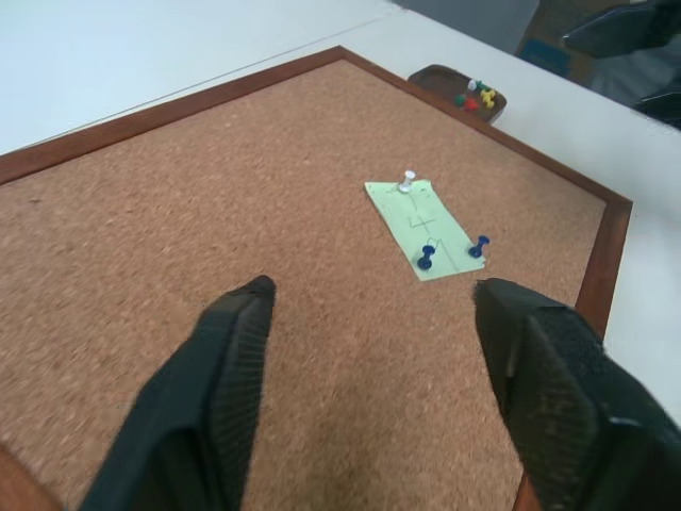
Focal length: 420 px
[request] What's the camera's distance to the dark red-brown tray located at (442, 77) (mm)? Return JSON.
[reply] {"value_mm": 423}
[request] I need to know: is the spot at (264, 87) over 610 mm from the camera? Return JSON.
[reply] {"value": false}
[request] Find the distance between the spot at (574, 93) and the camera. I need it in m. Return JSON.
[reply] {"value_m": 0.519}
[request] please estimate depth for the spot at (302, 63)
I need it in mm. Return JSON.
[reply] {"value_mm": 360}
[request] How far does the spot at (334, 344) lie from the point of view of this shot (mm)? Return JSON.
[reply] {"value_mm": 182}
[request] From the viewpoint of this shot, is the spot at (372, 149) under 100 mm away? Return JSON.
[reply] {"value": false}
